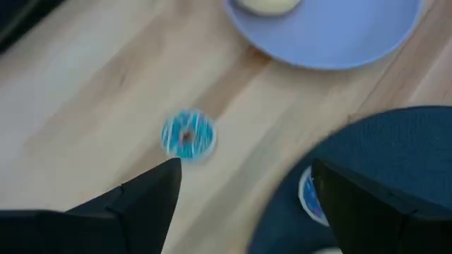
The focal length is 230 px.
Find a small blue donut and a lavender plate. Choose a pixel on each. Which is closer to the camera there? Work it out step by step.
Small blue donut: pixel (188, 137), depth: about 20.7 cm
Lavender plate: pixel (335, 34), depth: about 23.5 cm
Compare the depths: 20.7 < 23.5
Closer to the camera: small blue donut
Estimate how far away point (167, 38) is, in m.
0.24
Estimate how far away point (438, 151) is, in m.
0.21
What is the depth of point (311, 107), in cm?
22.1
